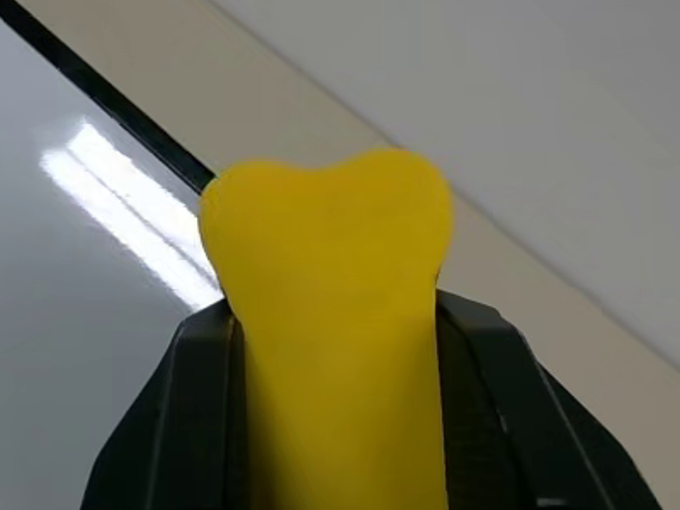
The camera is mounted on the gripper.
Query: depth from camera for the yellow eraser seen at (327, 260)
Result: ~3.6 inches.
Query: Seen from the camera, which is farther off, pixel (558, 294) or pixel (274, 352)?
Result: Pixel (558, 294).
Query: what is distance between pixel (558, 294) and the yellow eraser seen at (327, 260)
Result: ~3.2 inches.
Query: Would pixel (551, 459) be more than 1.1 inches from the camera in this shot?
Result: Yep.
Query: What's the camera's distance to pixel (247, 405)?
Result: ~3.3 inches.
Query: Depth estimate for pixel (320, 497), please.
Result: ~3.2 inches.
